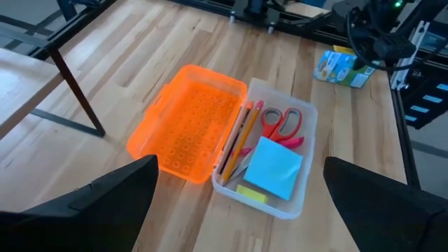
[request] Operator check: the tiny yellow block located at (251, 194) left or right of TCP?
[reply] Right.
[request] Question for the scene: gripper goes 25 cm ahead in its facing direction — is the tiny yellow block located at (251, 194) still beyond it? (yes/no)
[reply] No.
